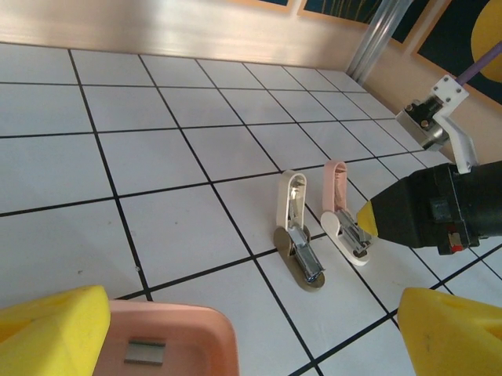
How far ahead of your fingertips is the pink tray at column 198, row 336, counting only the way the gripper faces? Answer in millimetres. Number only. 77
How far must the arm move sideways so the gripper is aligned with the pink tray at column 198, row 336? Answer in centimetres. left 3.8
